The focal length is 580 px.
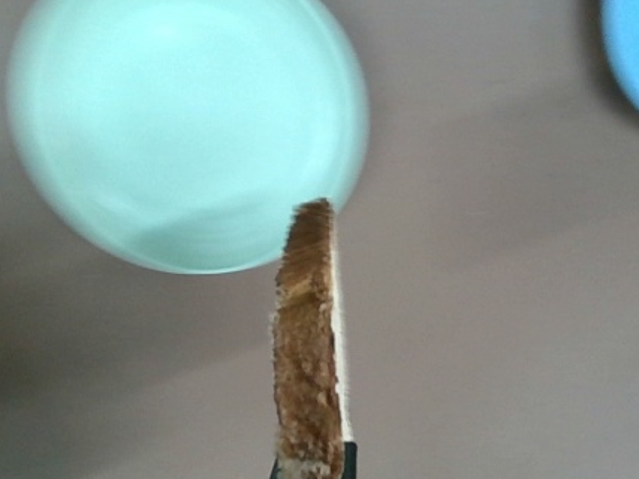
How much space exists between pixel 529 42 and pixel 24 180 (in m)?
0.344

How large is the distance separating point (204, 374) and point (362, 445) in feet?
0.497

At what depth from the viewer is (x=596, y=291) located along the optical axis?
0.465 metres

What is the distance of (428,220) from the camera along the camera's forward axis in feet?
1.397

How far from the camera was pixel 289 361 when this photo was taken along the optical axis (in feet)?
0.434

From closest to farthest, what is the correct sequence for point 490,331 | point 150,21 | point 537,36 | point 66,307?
point 150,21, point 537,36, point 66,307, point 490,331

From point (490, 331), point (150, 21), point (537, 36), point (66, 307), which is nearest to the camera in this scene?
point (150, 21)

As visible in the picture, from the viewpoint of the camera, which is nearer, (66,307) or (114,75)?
(114,75)

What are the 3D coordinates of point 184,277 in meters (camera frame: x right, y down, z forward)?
(-0.096, 0.028, 0.421)

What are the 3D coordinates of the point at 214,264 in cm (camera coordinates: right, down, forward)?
(-7.1, 1.7, 40.2)

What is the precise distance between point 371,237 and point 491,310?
0.121 meters

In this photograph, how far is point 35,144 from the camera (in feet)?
1.178

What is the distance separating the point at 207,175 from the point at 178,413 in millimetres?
197

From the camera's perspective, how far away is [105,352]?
17.09 inches

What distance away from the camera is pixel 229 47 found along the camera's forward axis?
0.362m

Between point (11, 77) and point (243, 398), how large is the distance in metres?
0.276

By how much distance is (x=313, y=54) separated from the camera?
0.364 metres

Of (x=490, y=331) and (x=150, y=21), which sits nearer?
(x=150, y=21)

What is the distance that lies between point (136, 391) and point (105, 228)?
141 mm

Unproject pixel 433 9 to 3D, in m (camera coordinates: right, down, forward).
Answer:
(0.074, -0.148, 0.373)

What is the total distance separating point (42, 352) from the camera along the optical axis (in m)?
0.429

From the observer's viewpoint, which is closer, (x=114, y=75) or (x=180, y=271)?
(x=114, y=75)

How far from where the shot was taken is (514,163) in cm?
41.7
